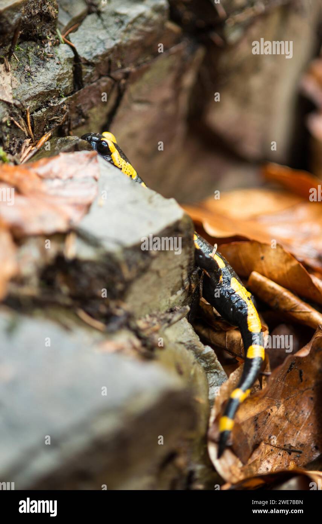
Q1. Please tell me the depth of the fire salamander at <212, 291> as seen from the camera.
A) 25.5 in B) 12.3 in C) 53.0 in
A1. B)

